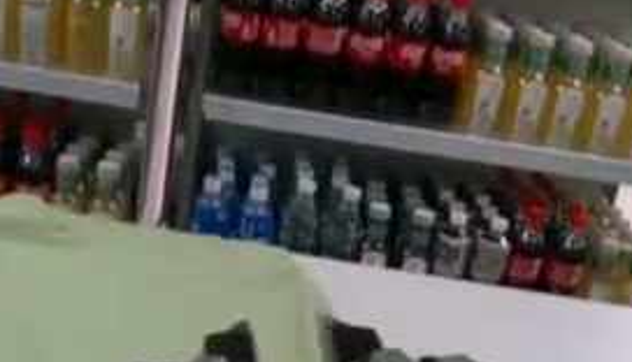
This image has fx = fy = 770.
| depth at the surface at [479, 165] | 1.57 metres |
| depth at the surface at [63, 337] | 0.37 metres |
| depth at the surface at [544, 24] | 1.47 metres |
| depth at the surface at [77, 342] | 0.37 metres |
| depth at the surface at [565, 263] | 1.39 metres |
